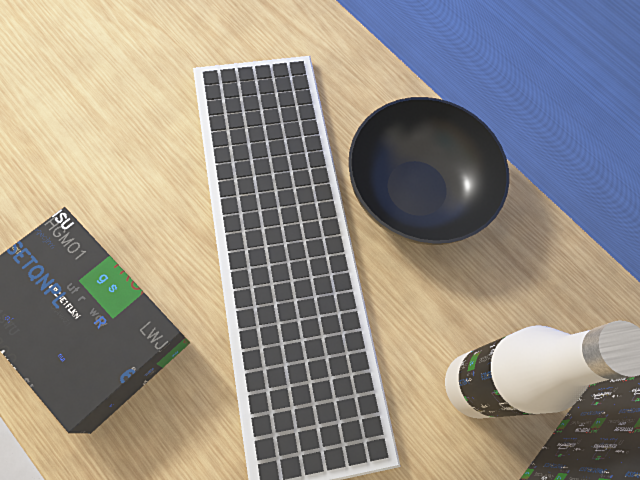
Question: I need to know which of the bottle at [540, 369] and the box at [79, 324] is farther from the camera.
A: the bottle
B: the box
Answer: B

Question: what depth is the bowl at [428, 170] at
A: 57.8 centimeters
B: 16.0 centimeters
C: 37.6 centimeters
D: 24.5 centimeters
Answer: A

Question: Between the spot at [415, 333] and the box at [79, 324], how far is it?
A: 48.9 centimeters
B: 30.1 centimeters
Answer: B

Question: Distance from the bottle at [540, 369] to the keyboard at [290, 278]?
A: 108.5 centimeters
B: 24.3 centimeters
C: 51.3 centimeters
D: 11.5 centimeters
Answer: B

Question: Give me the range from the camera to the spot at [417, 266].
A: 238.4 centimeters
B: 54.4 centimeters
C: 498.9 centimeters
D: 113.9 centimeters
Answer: B

